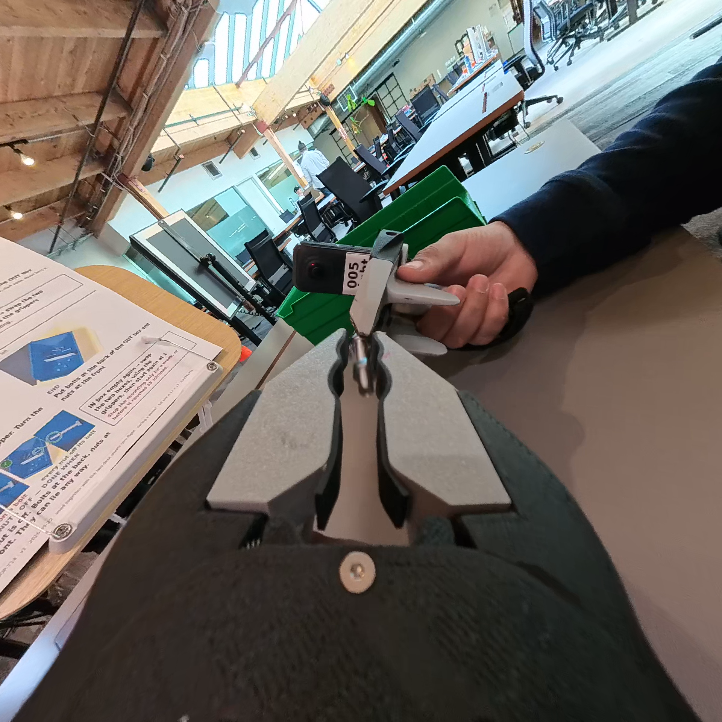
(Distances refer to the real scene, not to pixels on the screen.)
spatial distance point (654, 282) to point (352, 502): 28.3 centimeters
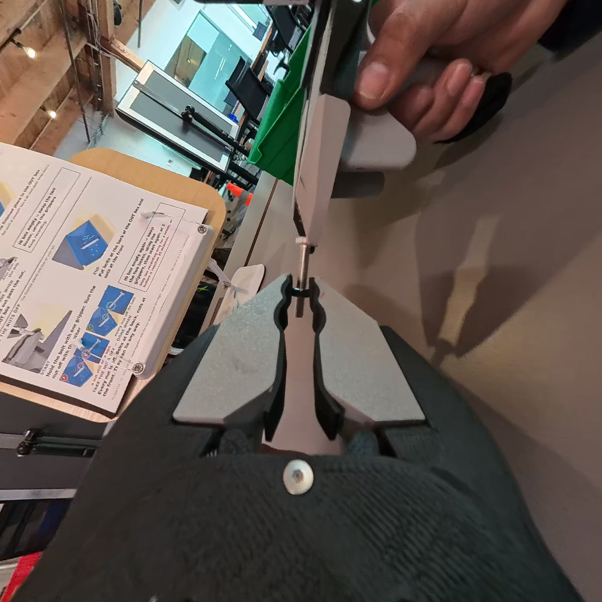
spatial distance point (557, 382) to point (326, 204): 12.9 centimeters
